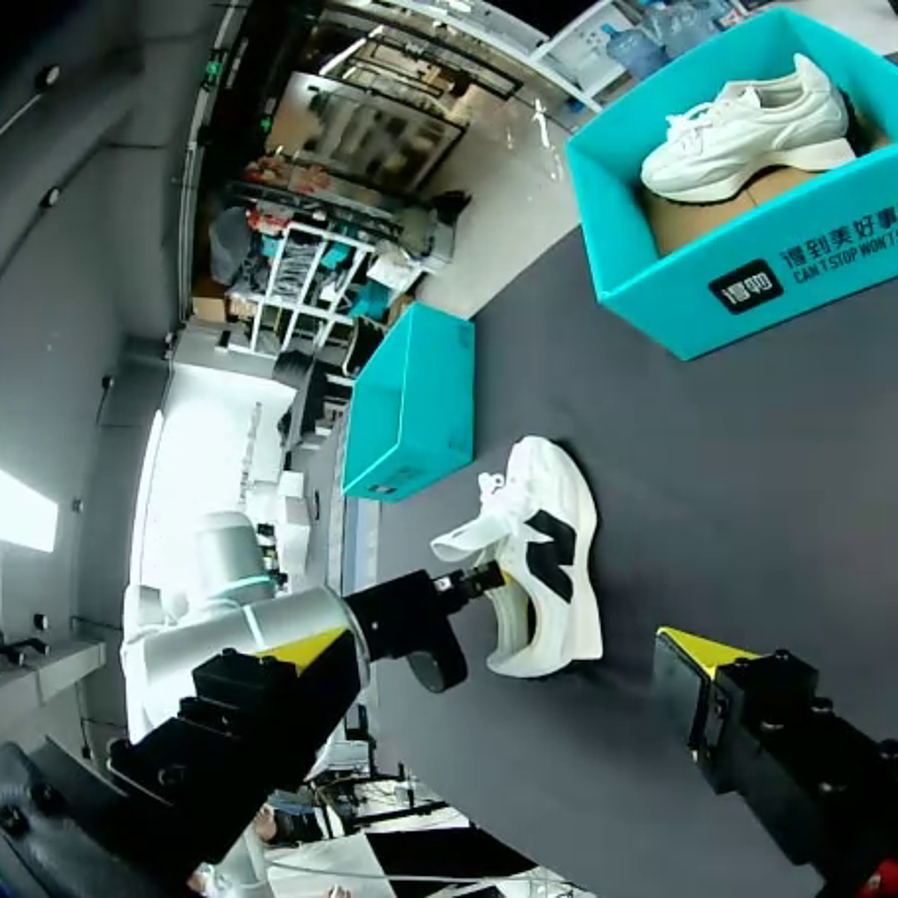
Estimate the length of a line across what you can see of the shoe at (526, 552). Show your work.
Physical size ≈ 23.4 cm
Opposite edges: (490, 476), (577, 659)
Apparent size = √((577 − 490)² + (659 − 476)²) = 203 px
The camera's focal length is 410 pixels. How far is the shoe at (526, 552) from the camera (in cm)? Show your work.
Distance = focal length × physical size / apparent size = 410 × 23.4 / 203 = 47.3 cm
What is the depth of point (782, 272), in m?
0.244
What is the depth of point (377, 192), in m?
2.790
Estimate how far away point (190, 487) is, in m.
3.617
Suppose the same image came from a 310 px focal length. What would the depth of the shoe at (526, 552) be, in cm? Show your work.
Distance = focal length × physical size / apparent size = 310 × 23.4 / 203 = 35.7 cm
